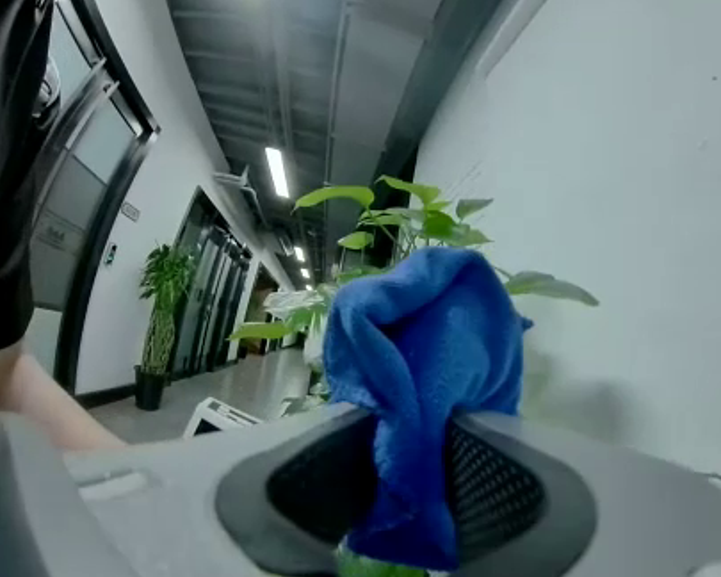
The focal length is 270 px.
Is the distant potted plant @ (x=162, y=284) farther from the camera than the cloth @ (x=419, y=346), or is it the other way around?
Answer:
The distant potted plant
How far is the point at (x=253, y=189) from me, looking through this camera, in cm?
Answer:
395.2 cm
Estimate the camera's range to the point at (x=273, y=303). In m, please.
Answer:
0.543 m
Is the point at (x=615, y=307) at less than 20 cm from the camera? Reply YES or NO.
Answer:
NO
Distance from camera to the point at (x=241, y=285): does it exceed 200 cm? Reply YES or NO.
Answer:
YES
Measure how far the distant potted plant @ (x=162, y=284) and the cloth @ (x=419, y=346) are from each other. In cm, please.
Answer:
305.4 cm
